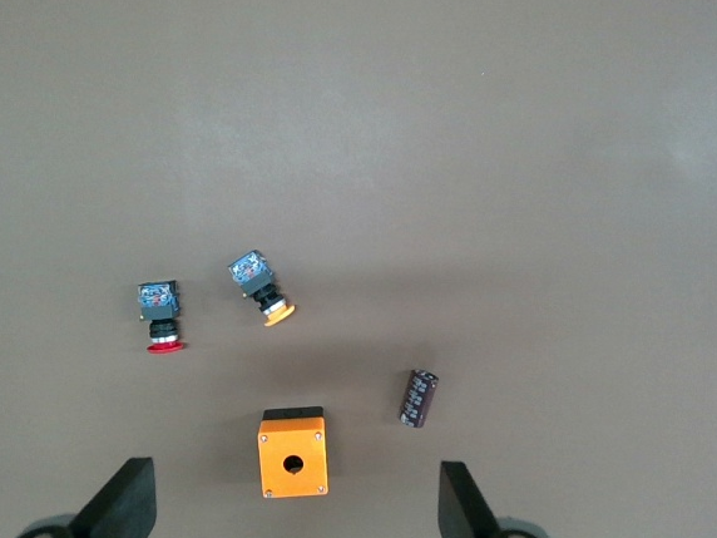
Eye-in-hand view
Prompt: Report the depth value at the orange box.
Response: Approximately 55.7 centimeters.

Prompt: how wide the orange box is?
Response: Approximately 7.0 centimeters.

